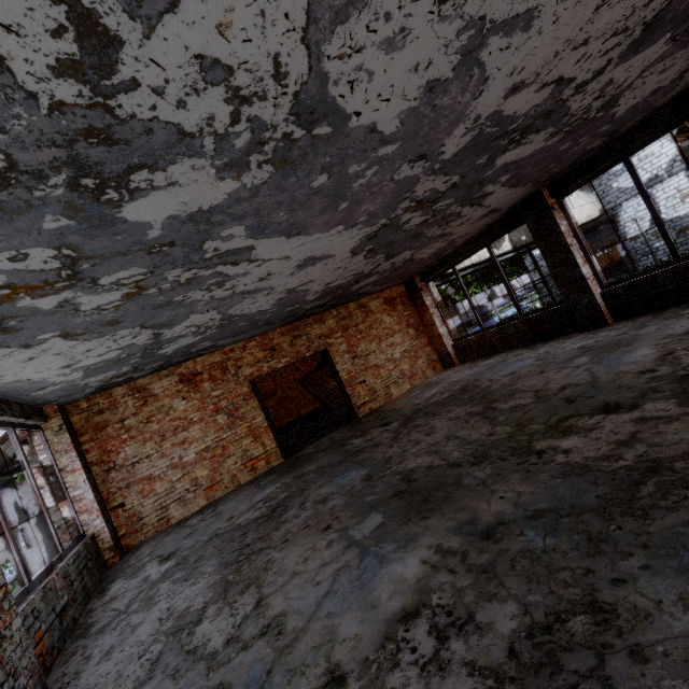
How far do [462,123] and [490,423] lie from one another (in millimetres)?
3613

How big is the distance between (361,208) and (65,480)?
713 centimetres

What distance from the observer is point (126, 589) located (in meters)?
4.80

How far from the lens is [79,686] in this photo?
301 cm

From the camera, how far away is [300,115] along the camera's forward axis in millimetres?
2291

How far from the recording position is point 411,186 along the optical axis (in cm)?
422

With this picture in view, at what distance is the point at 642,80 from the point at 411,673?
6404 millimetres

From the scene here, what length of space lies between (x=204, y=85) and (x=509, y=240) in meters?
18.7

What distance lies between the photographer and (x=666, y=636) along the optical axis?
1431 mm

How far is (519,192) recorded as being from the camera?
6.80 metres

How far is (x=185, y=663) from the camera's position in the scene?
2656 mm

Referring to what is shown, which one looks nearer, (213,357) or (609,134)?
(609,134)

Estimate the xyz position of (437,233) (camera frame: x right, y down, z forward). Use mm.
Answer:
(1905, -2279, 7047)

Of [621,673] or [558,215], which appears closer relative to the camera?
[621,673]

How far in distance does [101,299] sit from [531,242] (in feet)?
68.2

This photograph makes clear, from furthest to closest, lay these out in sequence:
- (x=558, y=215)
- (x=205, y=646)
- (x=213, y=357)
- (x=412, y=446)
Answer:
1. (x=213, y=357)
2. (x=558, y=215)
3. (x=412, y=446)
4. (x=205, y=646)

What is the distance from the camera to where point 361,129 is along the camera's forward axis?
272cm

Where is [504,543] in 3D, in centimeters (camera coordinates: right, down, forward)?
(110, 137, 238)

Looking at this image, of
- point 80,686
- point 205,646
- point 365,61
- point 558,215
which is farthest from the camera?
point 558,215

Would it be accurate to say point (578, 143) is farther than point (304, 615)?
Yes

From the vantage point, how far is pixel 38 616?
12.1ft

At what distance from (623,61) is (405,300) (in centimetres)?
819

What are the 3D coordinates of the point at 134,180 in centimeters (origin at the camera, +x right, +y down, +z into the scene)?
(-134, -104, 219)
